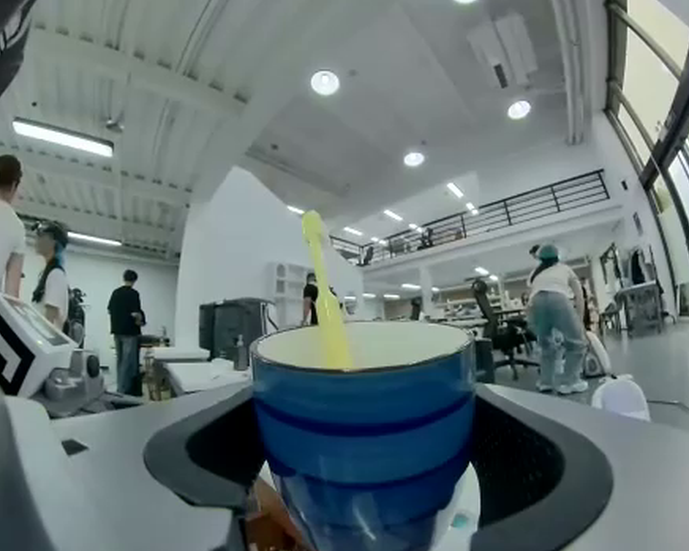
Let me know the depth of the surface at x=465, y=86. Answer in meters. 3.85 m
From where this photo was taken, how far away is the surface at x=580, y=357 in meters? 1.27 m
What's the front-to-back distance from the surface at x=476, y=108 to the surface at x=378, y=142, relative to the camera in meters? 1.58 m
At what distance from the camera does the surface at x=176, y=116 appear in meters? 1.78 m
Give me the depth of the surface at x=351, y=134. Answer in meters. 5.68 m
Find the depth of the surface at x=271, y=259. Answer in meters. 4.20 m
